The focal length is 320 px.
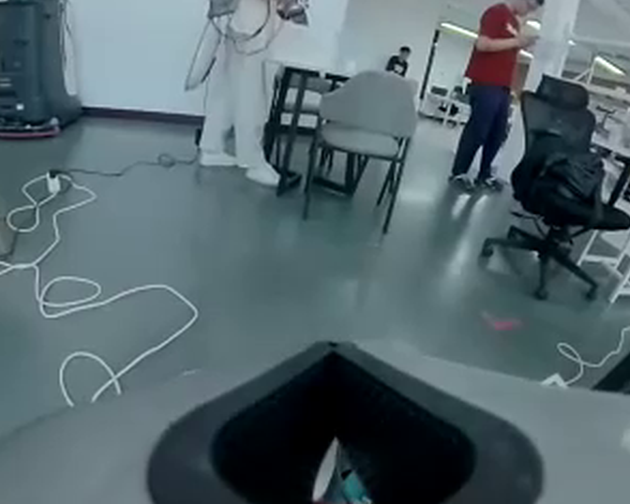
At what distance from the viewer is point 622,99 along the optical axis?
1.72 metres

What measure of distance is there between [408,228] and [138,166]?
163.6 cm

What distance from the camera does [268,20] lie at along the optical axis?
1.41m

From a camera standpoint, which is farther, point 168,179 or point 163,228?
point 168,179

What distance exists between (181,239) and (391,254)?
3.058ft

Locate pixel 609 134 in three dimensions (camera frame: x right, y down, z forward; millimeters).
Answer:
(2307, -814, 1858)

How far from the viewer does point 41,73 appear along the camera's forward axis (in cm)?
168.8

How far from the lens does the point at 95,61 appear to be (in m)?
2.16

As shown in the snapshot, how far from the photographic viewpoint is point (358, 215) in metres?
1.78

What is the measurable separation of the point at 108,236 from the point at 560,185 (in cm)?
201.3

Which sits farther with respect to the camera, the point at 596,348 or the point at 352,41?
the point at 352,41

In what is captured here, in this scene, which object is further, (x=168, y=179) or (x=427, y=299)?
(x=168, y=179)

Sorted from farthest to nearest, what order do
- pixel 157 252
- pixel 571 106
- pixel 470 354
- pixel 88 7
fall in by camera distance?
pixel 88 7 → pixel 571 106 → pixel 157 252 → pixel 470 354

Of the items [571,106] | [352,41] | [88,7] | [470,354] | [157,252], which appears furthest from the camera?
[352,41]

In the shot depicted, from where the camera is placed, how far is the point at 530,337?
112.6 centimetres

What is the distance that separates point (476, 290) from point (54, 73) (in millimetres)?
3043

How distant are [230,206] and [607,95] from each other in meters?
2.94

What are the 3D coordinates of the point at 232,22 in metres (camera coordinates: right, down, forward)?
(-0.450, -1.176, 1.394)

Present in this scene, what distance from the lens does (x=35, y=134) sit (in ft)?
5.90

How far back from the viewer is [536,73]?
2325 mm

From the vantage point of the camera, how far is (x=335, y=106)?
1298 millimetres

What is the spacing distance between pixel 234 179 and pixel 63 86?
1671mm

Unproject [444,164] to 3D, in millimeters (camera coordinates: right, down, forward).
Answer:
(1353, -884, 3120)
